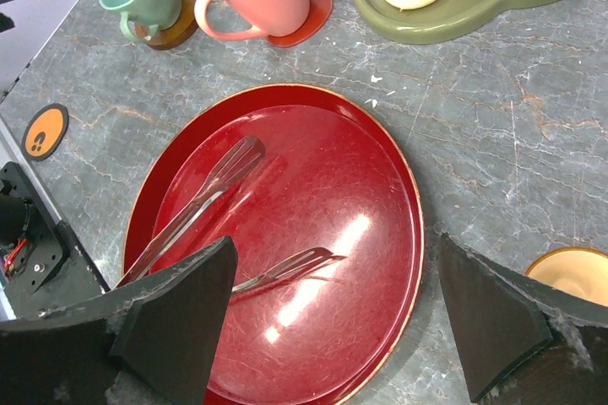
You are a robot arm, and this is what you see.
the brown saucer located at <171, 37> left-right relation to gripper	left
hand lateral shift for the green mug (centimeters)	left: 21
remaining fingertip advance to the green mug (centimeters)	35
